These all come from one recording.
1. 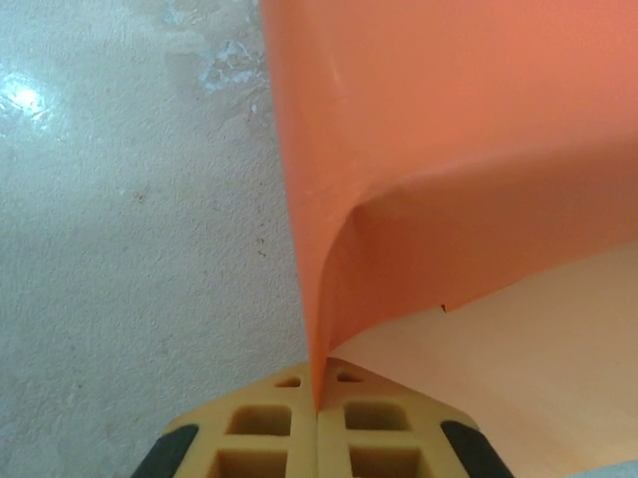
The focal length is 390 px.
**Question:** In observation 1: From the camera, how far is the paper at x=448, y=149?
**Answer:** 4.6 inches

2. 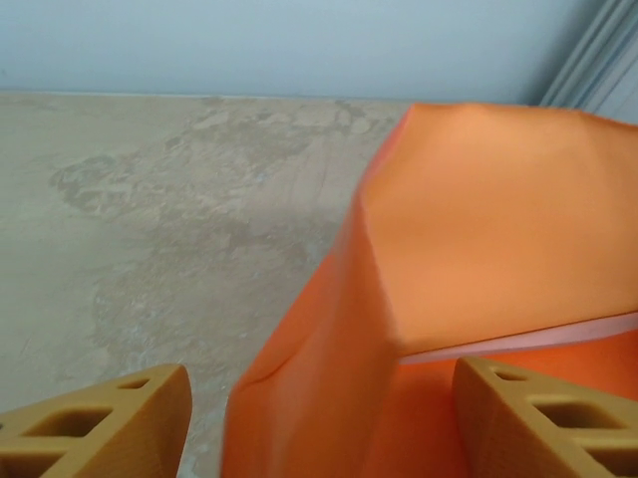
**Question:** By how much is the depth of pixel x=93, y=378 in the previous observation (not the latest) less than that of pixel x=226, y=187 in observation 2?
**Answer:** 9.8 inches

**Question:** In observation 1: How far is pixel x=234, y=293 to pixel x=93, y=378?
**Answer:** 1.8 inches

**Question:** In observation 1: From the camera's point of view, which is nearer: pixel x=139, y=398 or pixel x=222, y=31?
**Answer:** Pixel x=139, y=398

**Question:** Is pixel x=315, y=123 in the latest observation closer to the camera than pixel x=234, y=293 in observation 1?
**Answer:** Nope

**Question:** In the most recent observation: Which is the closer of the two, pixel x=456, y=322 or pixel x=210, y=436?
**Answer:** Pixel x=456, y=322

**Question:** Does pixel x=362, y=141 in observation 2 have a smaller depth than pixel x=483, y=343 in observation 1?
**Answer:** Nope

